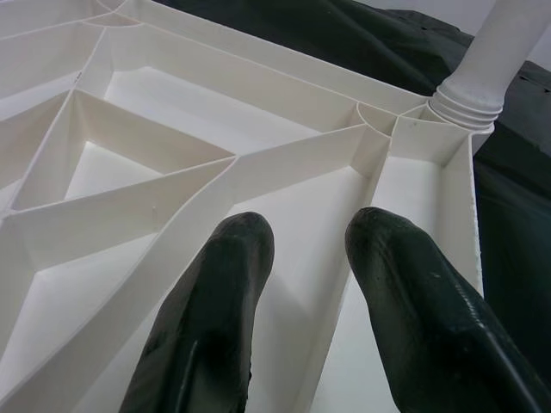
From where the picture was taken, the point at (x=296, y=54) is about 261 mm away.
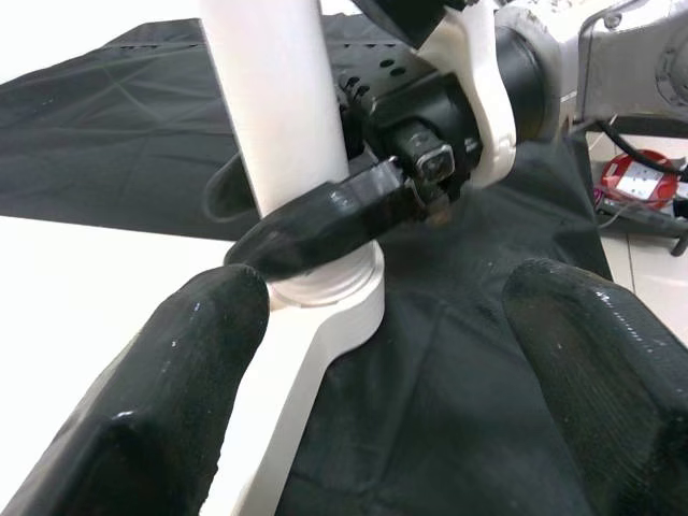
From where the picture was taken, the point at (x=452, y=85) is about 154 mm away.
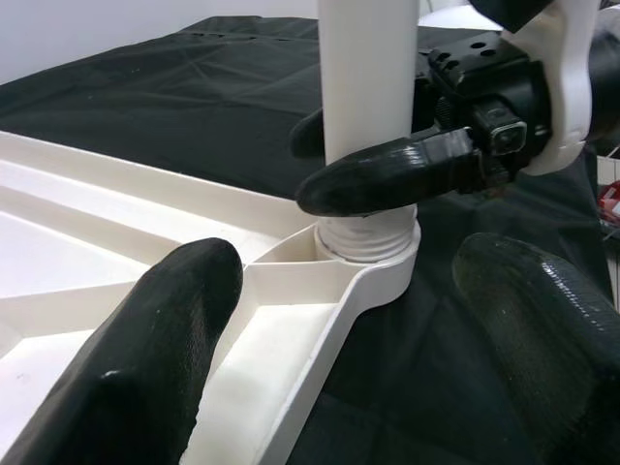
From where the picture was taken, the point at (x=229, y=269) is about 94 mm away.
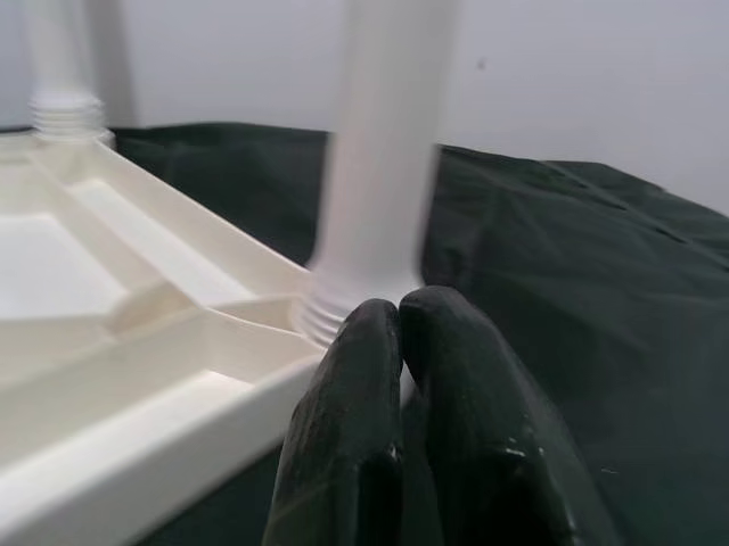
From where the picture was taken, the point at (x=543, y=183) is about 471 mm away.
